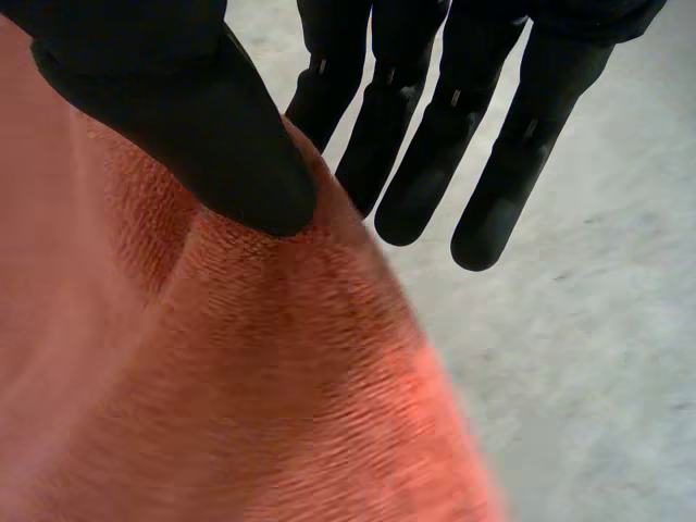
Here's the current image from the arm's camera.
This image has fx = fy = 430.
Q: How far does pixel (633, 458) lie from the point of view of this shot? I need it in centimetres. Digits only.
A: 59.2
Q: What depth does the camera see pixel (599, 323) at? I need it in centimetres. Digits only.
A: 65.9
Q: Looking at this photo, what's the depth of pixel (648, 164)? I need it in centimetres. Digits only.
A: 78.9
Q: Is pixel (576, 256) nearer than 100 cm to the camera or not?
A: Yes
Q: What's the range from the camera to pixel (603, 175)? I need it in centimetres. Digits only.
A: 76.4
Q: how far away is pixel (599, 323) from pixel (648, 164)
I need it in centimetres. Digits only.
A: 34.9
